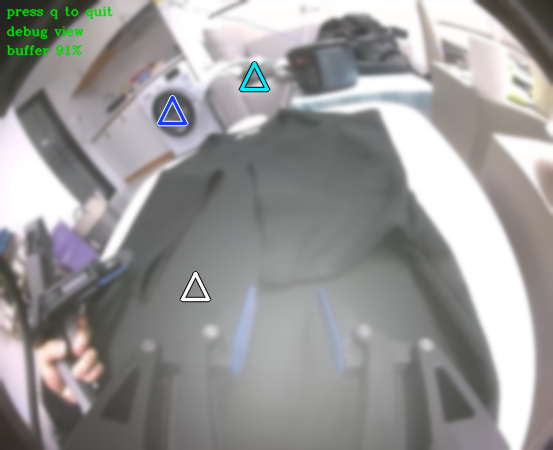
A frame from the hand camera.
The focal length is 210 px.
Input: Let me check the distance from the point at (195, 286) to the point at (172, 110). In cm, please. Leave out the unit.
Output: 214
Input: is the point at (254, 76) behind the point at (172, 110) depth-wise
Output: no
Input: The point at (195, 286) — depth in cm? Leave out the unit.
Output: 20
